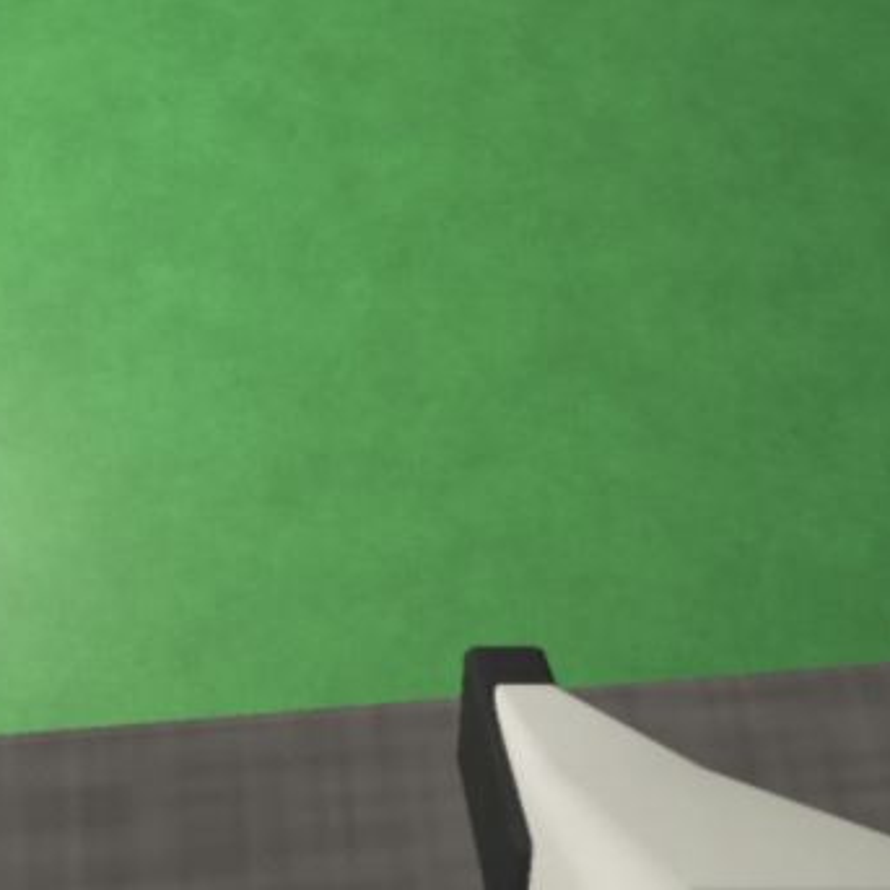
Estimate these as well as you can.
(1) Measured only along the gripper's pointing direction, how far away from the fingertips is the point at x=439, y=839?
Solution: 6.2 cm in the pointing direction.
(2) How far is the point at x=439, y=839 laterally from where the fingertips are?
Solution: I'd say 4.1 cm to the right.
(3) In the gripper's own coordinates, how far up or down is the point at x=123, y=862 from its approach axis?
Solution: It's 7.9 cm down.
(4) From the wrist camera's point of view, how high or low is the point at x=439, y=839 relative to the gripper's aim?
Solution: Jog 7.6 cm down.
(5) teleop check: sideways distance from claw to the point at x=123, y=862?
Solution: From here, 1.8 cm to the left.
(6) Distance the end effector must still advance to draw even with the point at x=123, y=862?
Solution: The point at x=123, y=862: 6.0 cm.
